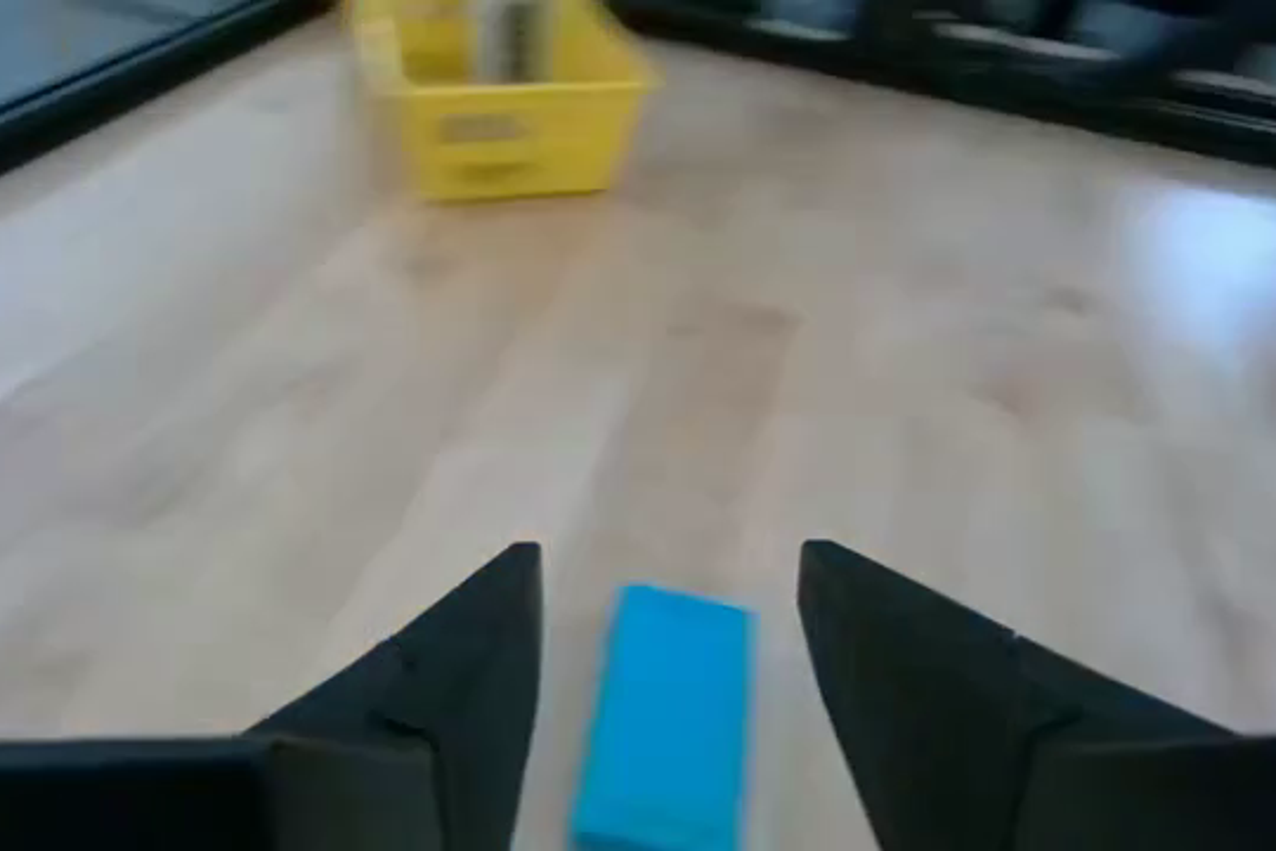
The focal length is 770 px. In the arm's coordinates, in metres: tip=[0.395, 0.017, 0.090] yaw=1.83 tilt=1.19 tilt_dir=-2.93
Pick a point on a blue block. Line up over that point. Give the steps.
Blue block: pixel (662, 781)
Going straight down, the gripper lands at: (601, 793)
Error right in the picture ≈ 0.013 m
Error up in the picture ≈ 0.004 m
Picture right, in the arm's axes = (cos(yaw), sin(yaw)) = (cos(1.83), sin(1.83)) = (-0.256, 0.967)
Picture up, in the arm's axes = (-sin(yaw), cos(yaw)) = (-0.967, -0.256)
Move = error right × picture right + error up × picture up = 0.013 × (-0.256, 0.967) + 0.004 × (-0.967, -0.256) = (-0.007, 0.012) m
New position = tip + move = (0.395, 0.017) + (-0.007, 0.012) = (0.388, 0.029) m
Length of the move = √((-0.007)² + 0.012²) = 0.014 m
Lined up already (within 0.02 m)? 0.014 < 0.02, so yes
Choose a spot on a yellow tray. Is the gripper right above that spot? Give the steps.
Yellow tray: pixel (499, 140)
Going straight down, the gripper lands at: (601, 793)
Error right in the picture ≈ -0.047 m
Error up in the picture ≈ 0.261 m
Picture right, in the arm's axes = (cos(yaw), sin(yaw)) = (cos(1.83), sin(1.83)) = (-0.256, 0.967)
Picture up, in the arm's axes = (-sin(yaw), cos(yaw)) = (-0.967, -0.256)
Move = error right × picture right + error up × picture up = -0.047 × (-0.256, 0.967) + 0.261 × (-0.967, -0.256) = (-0.240, -0.112) m
New position = tip + move = (0.395, 0.017) + (-0.240, -0.112) = (0.155, -0.095) m
Length of the move = √((-0.240)² + (-0.112)²) = 0.265 m
Lined up (within 0.02 m)? 0.265 ≥ 0.02, so no
